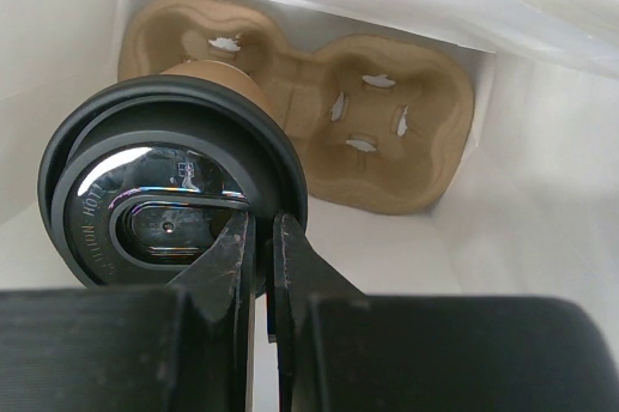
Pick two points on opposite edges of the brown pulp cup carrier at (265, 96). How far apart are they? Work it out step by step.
Physical span ≈ 24.9 cm
Opposite edges: (120, 60), (464, 146)
Span in pixels = √((464 − 120)² + (146 − 60)²) = 355 px
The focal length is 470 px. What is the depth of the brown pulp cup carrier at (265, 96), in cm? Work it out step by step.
Depth = focal length × physical span ÷ span in pixels = 470 × 24.9 ÷ 355 = 33.0 cm
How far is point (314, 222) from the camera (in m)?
0.36
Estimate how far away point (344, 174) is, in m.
0.34
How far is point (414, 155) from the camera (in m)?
0.33
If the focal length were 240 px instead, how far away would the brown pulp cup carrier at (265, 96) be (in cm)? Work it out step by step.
Depth = focal length × physical span ÷ span in pixels = 240 × 24.9 ÷ 355 = 16.8 cm
